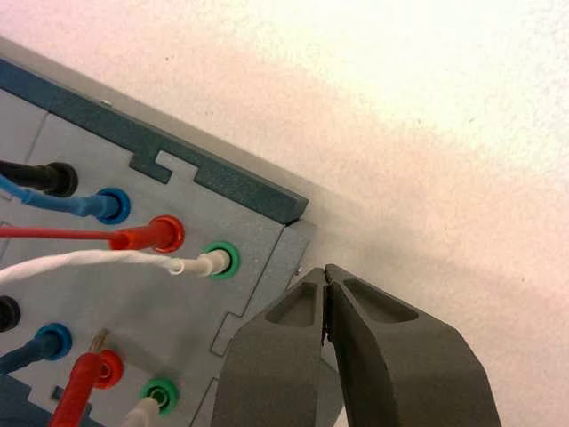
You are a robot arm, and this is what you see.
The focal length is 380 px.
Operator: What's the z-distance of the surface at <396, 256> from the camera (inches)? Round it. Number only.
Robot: 8
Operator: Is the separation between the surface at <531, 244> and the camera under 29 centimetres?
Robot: Yes.
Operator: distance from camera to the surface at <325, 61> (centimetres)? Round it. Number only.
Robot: 21
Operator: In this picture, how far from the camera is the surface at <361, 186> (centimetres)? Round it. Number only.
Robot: 21
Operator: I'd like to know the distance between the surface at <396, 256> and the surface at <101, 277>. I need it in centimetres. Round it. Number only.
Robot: 15
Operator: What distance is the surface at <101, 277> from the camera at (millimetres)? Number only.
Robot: 184
